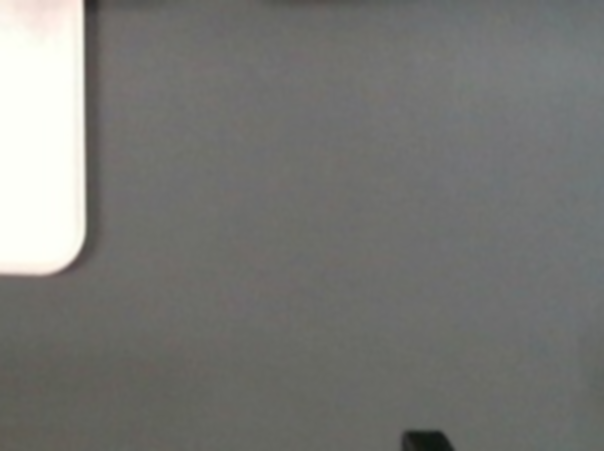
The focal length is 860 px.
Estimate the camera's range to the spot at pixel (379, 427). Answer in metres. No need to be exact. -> 0.64 meters
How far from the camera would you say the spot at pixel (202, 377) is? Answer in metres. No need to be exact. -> 0.62 meters
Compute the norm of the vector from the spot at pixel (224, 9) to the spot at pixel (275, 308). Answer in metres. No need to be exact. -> 0.21 meters
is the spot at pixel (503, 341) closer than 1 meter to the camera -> Yes
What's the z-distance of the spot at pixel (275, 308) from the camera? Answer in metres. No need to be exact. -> 0.62 meters
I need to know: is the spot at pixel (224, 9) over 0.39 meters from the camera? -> Yes
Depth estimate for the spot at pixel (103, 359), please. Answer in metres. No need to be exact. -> 0.62 meters
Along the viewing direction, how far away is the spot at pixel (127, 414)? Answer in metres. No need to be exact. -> 0.62 meters
